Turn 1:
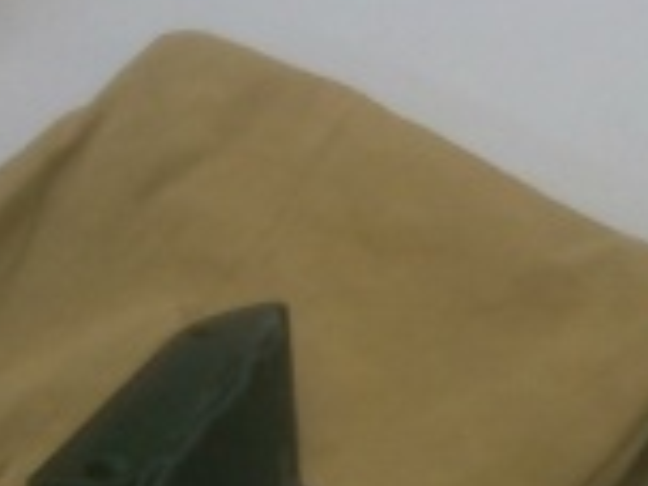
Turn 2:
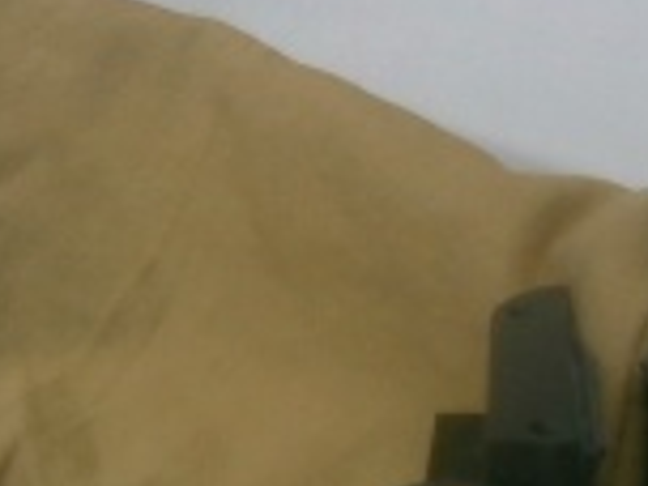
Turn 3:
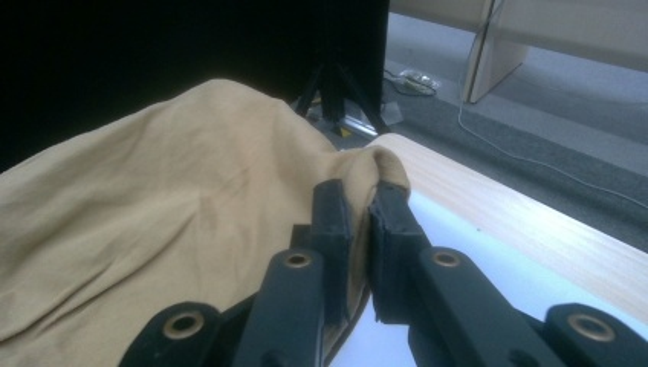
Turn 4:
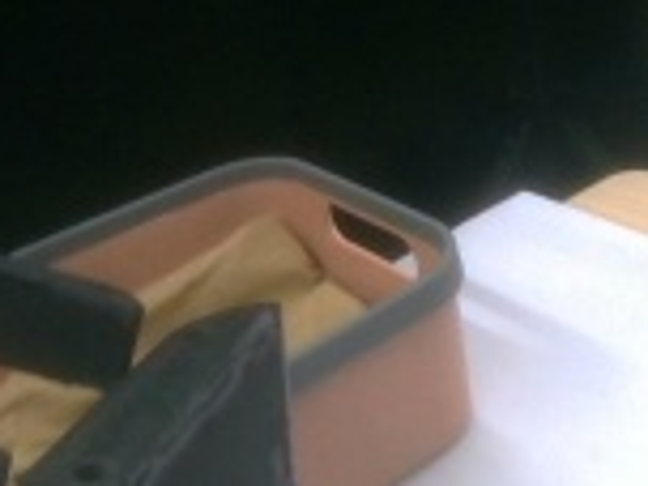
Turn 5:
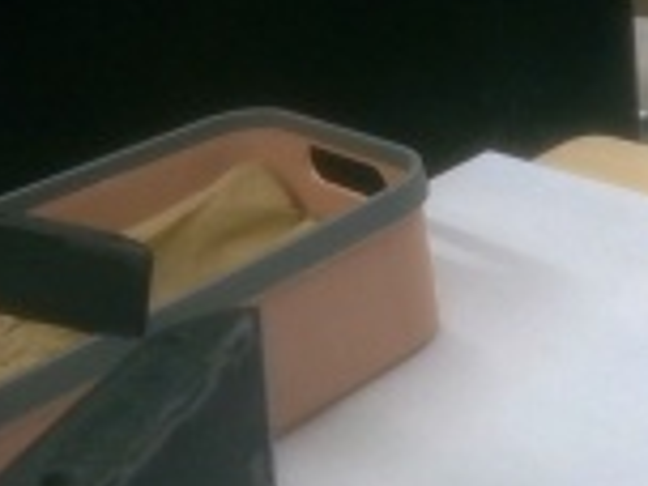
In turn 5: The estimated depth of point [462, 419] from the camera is 40 cm.
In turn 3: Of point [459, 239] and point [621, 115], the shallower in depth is point [459, 239].
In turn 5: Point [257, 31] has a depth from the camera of 122 cm.
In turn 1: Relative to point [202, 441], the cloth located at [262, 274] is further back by 14 cm.
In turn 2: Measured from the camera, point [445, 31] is 33 cm away.
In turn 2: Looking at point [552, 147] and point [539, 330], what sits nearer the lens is point [539, 330].
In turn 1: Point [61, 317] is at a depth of 22 cm.
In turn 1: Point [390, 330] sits 19 cm from the camera.
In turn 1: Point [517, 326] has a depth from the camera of 18 cm.
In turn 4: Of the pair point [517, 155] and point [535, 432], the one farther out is point [517, 155].
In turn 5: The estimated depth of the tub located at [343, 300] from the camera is 42 cm.
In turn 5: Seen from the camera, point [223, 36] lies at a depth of 120 cm.
